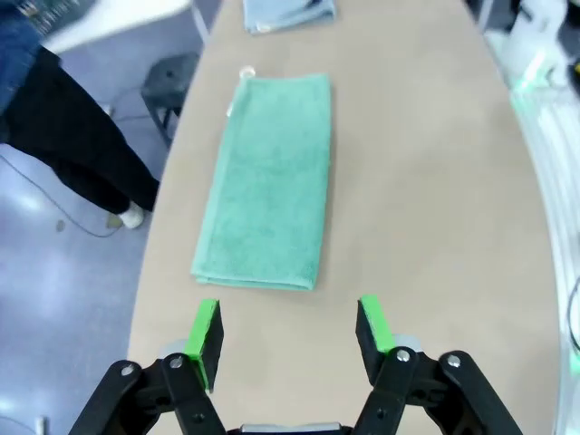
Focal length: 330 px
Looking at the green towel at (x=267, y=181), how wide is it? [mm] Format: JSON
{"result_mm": 172}

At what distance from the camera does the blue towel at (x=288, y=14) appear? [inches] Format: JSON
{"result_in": 23.5}

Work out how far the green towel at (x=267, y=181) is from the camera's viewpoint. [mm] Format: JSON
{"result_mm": 467}

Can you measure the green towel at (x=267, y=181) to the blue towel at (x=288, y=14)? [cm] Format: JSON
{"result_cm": 40.4}

